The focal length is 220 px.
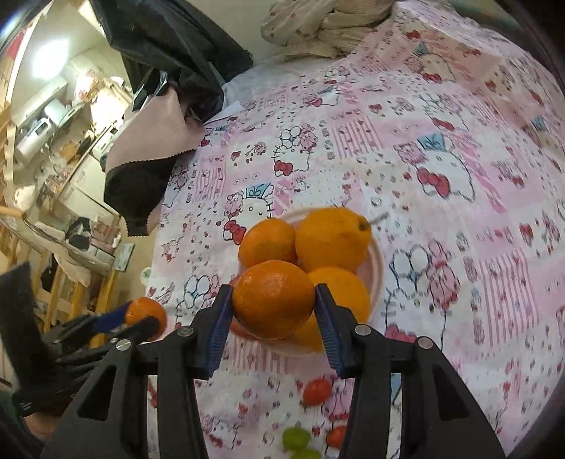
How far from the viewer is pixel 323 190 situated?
1.112 feet

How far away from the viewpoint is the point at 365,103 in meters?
0.37

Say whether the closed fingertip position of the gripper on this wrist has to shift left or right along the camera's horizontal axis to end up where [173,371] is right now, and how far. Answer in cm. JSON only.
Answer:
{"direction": "left", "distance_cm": 3.4}

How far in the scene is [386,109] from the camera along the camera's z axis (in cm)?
33.7

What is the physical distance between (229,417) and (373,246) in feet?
0.96

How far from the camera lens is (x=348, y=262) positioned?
8.02 inches

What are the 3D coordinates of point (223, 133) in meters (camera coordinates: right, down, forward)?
(-0.144, -0.290, 0.568)

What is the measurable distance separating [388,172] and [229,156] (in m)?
0.36

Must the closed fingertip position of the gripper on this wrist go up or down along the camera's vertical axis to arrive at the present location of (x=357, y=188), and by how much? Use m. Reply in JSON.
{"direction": "up", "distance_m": 0.106}

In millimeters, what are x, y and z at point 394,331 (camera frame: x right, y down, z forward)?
(133, 106, 195)

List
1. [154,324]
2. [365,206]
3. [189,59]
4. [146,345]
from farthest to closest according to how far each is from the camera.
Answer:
[189,59] → [365,206] → [154,324] → [146,345]

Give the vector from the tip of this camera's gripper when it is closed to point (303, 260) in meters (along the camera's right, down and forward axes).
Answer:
(0.031, -0.009, 0.101)

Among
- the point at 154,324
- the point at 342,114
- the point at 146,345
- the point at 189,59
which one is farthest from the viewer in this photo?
the point at 189,59

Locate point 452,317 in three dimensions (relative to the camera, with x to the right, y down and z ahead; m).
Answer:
(0.195, 0.090, 0.164)

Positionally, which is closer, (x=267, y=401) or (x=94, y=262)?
(x=267, y=401)

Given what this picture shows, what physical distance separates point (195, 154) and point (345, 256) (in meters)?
0.51

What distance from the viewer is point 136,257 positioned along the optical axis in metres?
1.44

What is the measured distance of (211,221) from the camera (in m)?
0.41

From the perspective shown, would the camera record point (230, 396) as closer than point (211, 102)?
Yes

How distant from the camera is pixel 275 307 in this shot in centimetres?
10.2

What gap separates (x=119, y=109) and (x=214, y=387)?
3.36 meters

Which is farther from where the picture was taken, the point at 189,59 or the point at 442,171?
the point at 189,59

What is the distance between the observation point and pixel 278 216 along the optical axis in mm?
350

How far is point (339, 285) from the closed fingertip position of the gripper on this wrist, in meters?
0.07

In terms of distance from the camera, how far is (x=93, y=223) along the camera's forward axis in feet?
5.61

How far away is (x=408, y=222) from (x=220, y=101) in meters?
0.70

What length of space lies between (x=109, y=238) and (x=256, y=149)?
2182mm
